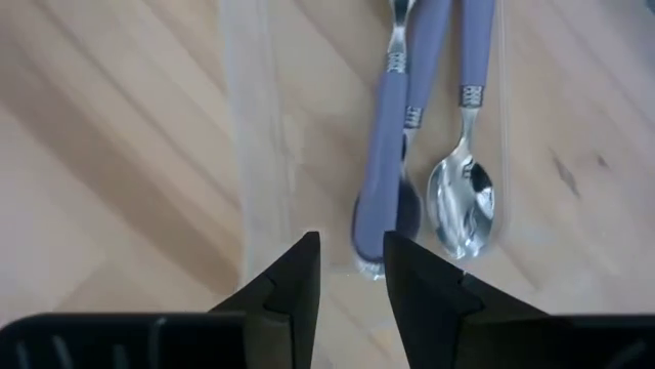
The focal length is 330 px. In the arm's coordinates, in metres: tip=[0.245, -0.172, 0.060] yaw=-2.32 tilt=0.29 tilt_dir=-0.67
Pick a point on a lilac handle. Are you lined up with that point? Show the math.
Lilac handle: pixel (376, 210)
Where the gripper would land: (348, 211)
Gap right in the image ≈ 0.014 m
Gap up in the image ≈ 0.002 m
Image right, in the arm's axes = (cos(yaw), sin(yaw)) = (cos(-2.32), sin(-2.32)) = (-0.681, -0.732)
Image up, in the arm's axes = (-sin(yaw), cos(yaw)) = (0.732, -0.681)
Move = gap right × image right + gap up × image up = 0.014 × (-0.681, -0.732) + 0.002 × (0.732, -0.681) = (-0.008, -0.012) m
Target = tip + move = (0.245, -0.172) + (-0.008, -0.012) = (0.237, -0.184) m
Length of the move = √((-0.008)² + (-0.012)²) = 0.014 m
Lined up (within 0.02 m)? 0.014 < 0.02, so yes
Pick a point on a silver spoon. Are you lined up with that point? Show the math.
Silver spoon: pixel (461, 188)
Where the gripper would land: (348, 211)
Gap right in the image ≈ 0.061 m
Gap up in the image ≈ 0.013 m
Image right, in the arm's axes = (cos(yaw), sin(yaw)) = (cos(-2.32), sin(-2.32)) = (-0.681, -0.732)
Image up, in the arm's axes = (-sin(yaw), cos(yaw)) = (0.732, -0.681)
Move = gap right × image right + gap up × image up = 0.061 × (-0.681, -0.732) + 0.013 × (0.732, -0.681) = (-0.032, -0.054) m
Target = tip + move = (0.245, -0.172) + (-0.032, -0.054) = (0.213, -0.226) m
Length of the move = √((-0.032)² + (-0.054)²) = 0.063 m
Lined up (within 0.02 m)? 0.063 ≥ 0.02, so no
